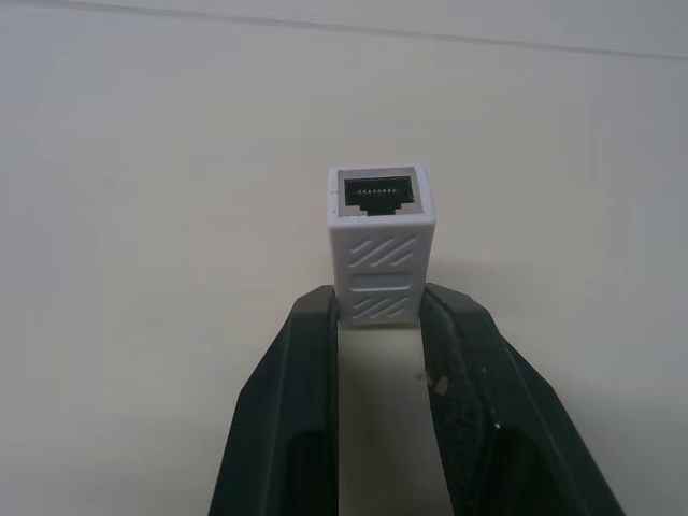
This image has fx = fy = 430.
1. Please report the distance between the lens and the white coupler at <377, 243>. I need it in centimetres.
Measured from the camera, the white coupler at <377, 243> is 8.4 centimetres away.
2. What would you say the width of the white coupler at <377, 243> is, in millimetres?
The physical width of the white coupler at <377, 243> comes out to 20 millimetres.
